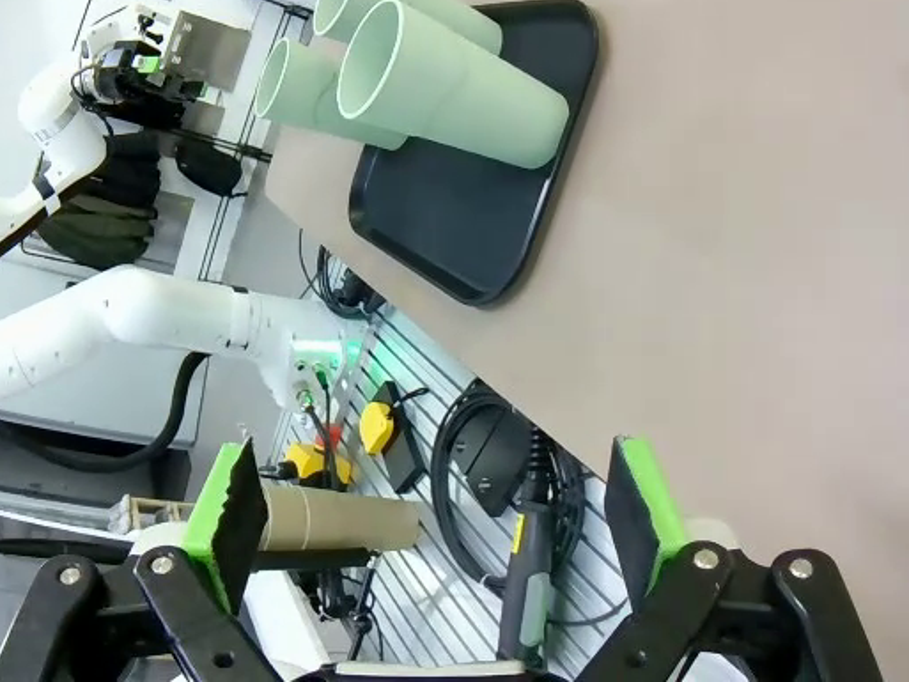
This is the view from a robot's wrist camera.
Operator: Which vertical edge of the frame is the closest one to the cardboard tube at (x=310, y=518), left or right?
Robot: Left.
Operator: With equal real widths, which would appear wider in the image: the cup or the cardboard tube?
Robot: The cup.
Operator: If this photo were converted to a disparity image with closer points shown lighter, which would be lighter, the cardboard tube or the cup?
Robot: The cup.
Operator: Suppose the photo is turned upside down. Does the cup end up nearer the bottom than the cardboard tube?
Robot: Yes.
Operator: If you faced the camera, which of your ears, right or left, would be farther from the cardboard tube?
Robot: Left.
